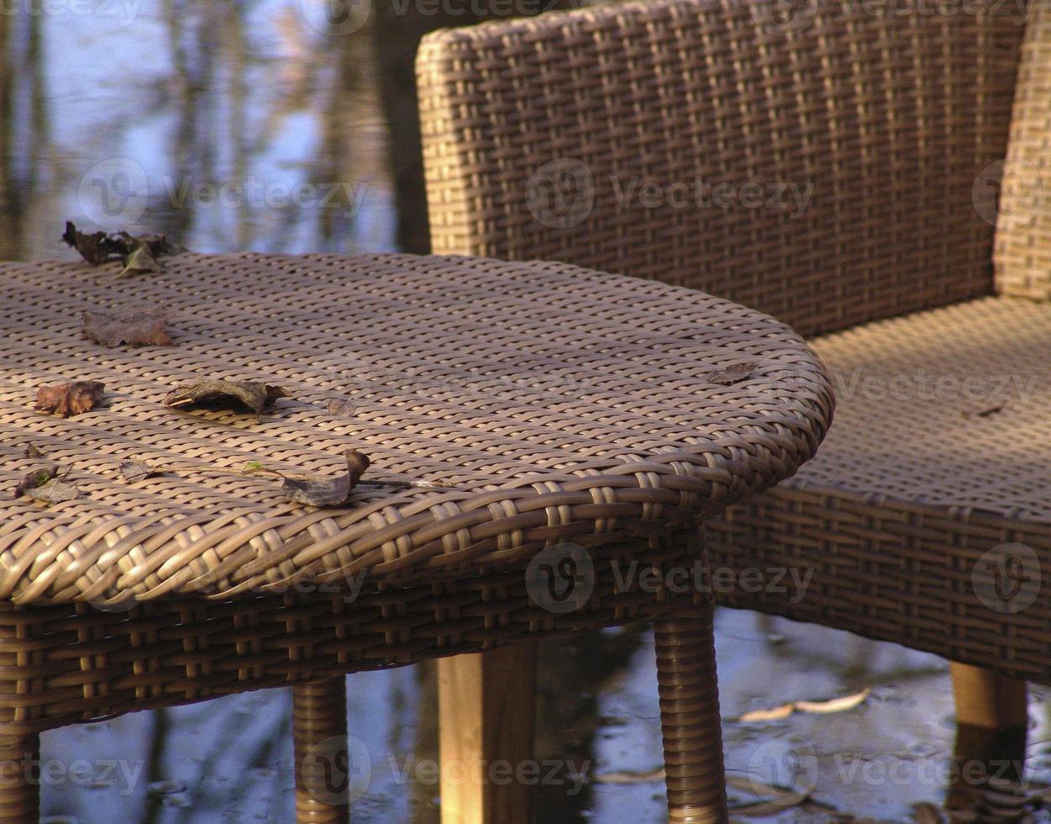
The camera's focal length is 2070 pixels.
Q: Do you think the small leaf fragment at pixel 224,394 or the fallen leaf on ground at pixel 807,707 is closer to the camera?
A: The small leaf fragment is closest.
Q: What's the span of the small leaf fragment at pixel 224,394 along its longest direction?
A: Maybe 0.2 ft.
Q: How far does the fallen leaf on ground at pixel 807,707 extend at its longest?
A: close to 0.3 ft
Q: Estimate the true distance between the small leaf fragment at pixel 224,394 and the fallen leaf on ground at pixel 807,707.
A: That's roughly 2.4 ft.
